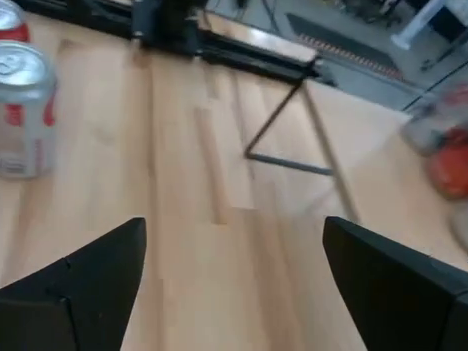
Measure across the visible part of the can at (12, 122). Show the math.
Real size ≈ 12.8 cm
Endpoints: (11, 177), (15, 41)
Size in pixels = √((15 - 11)² + (177 - 41)²) = 136 px
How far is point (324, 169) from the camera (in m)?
0.54
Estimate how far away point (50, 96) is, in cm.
26.9
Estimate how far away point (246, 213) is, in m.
0.42
